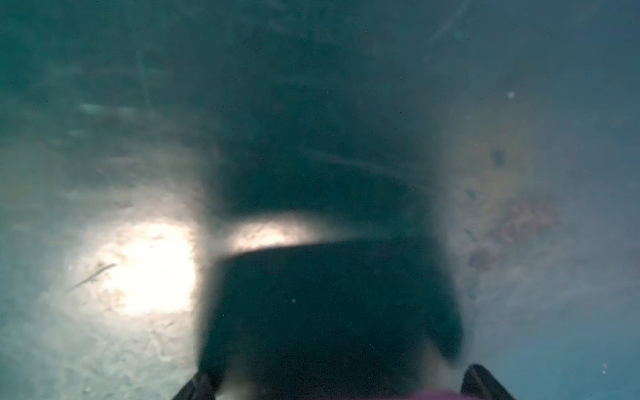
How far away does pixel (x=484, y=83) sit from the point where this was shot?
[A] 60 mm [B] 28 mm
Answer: A
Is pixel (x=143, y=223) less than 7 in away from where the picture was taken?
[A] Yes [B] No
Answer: A
